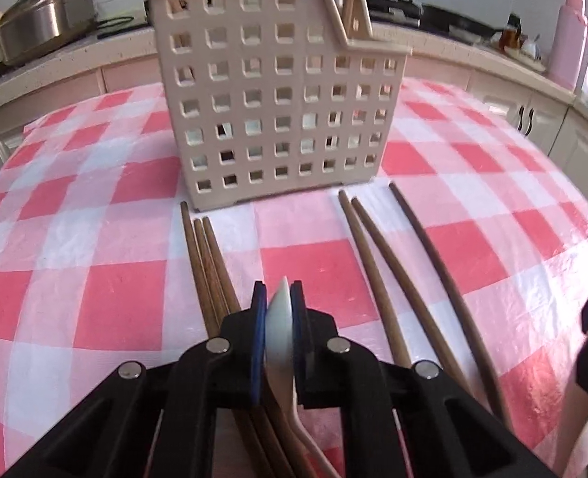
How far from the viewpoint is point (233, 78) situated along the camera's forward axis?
12.6 centimetres

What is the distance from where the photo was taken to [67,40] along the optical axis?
16.24 inches

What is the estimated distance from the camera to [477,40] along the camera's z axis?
0.584m

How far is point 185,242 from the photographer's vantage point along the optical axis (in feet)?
0.559

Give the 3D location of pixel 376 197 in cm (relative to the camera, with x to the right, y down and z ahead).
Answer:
(6.2, -3.1, 20.8)

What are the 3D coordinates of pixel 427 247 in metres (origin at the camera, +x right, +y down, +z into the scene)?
(0.089, 0.007, 0.178)

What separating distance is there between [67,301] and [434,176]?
0.301 meters

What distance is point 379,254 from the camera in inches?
6.77

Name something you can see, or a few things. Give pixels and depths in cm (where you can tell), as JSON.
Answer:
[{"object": "red-and-white checked cloth", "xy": [94, 287], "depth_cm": 14.2}, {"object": "small white spoon", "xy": [280, 315], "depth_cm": 11.1}, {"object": "pink flask", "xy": [572, 40]}, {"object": "cream perforated basket", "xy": [280, 101], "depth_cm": 14.5}]

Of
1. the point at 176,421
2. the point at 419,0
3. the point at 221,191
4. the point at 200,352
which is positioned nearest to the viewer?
the point at 176,421

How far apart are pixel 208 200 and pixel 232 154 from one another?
1.39 inches

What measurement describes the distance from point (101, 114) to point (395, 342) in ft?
1.394

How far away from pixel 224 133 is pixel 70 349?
0.154 meters

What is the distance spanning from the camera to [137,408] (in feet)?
0.186

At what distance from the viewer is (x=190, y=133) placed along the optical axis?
0.467 ft

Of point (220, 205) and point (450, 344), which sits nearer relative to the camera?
point (450, 344)

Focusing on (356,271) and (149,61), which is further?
(149,61)

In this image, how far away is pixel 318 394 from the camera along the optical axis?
0.228 feet
